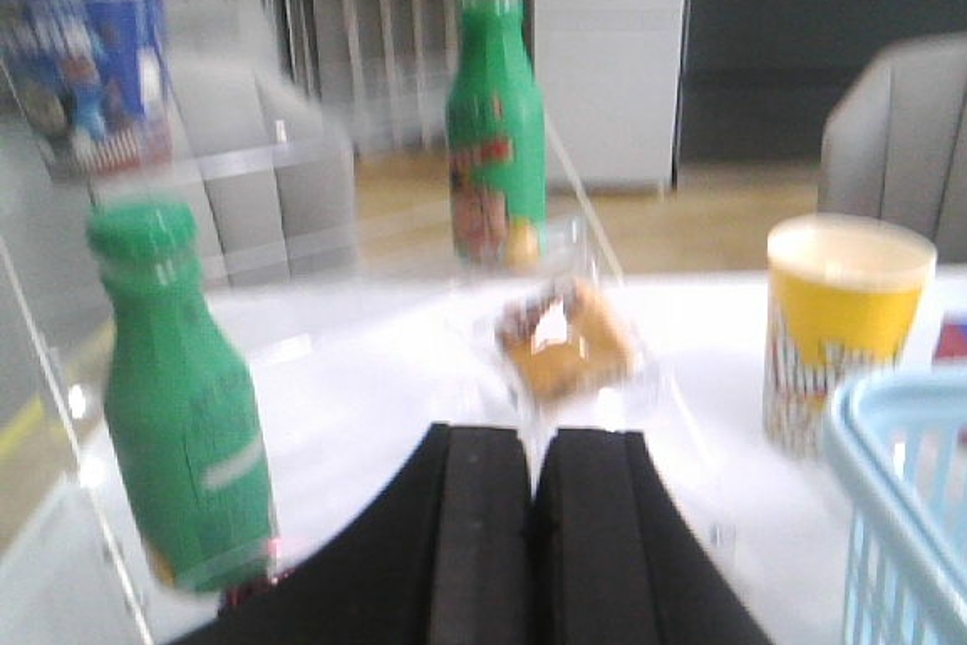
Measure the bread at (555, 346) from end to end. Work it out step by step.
True size ≈ 7.3 cm
Edge pixels: (515, 368), (613, 317)
Size in the image = √((613 − 515)² + (368 − 317)²) = 110 px
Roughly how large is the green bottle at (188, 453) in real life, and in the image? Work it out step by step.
True size ≈ 19.1 cm
Edge pixels: (142, 203), (214, 590)
Size in the image = √((214 − 142)² + (590 − 203)²) = 394 px
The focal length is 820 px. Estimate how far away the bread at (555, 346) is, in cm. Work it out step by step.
Depth = focal length × true size / size in the image = 820 × 7.3 / 110 = 54.4 cm
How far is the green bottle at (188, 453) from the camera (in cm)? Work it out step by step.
Depth = focal length × true size / size in the image = 820 × 19.1 / 394 = 39.8 cm
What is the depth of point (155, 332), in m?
0.36
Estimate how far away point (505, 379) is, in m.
0.53
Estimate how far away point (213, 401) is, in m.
0.38
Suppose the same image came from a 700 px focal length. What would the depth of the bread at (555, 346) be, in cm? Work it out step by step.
Depth = focal length × true size / size in the image = 700 × 7.3 / 110 = 46.5 cm
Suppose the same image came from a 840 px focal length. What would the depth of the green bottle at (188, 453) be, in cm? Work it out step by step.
Depth = focal length × true size / size in the image = 840 × 19.1 / 394 = 40.7 cm
